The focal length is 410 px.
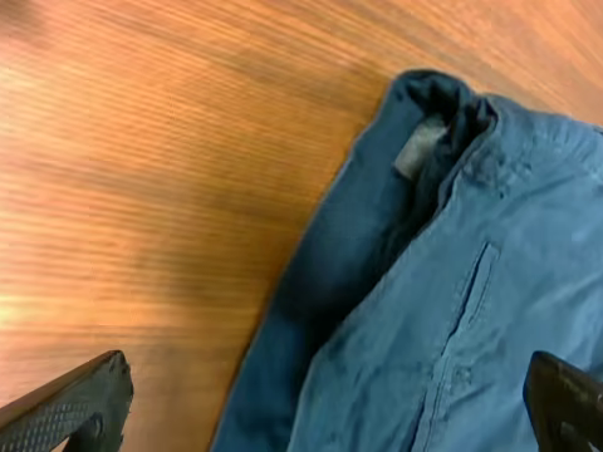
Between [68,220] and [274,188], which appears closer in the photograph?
[68,220]

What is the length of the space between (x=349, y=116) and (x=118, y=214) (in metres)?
0.103

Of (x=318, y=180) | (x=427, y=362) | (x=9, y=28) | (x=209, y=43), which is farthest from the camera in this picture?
(x=427, y=362)

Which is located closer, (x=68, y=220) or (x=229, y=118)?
(x=68, y=220)

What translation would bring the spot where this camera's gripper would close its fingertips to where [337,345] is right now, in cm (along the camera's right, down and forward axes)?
(1.0, 2.1, 9.0)

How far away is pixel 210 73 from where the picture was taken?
0.148 m

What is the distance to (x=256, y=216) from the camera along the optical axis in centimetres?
16.2

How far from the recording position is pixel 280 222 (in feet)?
0.548

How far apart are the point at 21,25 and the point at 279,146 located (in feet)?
0.283

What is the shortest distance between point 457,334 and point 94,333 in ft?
0.596

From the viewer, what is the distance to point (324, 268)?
0.179m

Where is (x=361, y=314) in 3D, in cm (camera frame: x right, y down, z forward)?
(2.8, 4.1, 18.7)

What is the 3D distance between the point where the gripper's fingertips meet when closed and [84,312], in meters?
0.084

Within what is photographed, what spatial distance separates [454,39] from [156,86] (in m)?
0.161

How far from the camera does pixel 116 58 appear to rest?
133mm

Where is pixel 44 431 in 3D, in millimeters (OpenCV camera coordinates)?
(-43, 34, 71)

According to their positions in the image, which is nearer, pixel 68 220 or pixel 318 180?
pixel 68 220

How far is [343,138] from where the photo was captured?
0.181m

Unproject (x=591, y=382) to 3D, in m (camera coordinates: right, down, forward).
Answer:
(0.054, 0.029, 0.071)

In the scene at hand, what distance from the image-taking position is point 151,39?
0.138 meters

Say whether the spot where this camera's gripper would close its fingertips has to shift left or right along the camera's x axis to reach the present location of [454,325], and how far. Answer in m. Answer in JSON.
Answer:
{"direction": "right", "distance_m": 0.080}

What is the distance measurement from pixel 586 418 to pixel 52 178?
146 millimetres

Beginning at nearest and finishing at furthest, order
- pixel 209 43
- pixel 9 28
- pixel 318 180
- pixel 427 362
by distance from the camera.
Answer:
1. pixel 9 28
2. pixel 209 43
3. pixel 318 180
4. pixel 427 362

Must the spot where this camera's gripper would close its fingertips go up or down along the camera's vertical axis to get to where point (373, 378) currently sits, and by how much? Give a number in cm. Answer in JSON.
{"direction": "down", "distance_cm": 4.1}

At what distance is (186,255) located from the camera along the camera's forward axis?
148 millimetres

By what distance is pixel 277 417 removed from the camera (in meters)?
0.172

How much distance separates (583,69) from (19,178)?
359 millimetres
